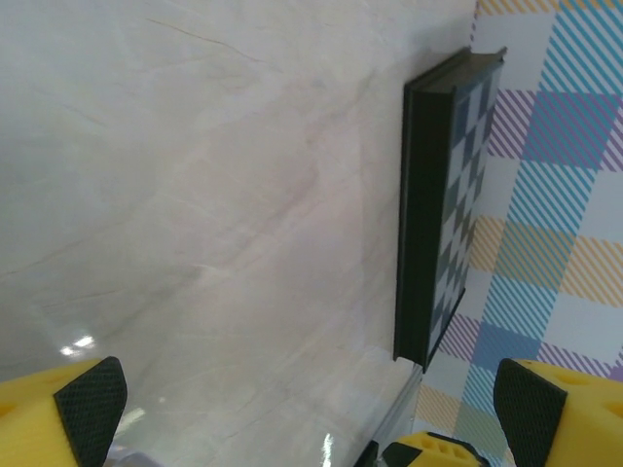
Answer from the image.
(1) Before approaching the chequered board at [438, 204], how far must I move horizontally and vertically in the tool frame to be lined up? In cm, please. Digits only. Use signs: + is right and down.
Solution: [12.5, 6.0]
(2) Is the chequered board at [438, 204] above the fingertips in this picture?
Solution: yes
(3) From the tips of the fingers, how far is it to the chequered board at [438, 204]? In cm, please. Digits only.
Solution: 30.2
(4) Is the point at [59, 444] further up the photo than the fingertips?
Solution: no
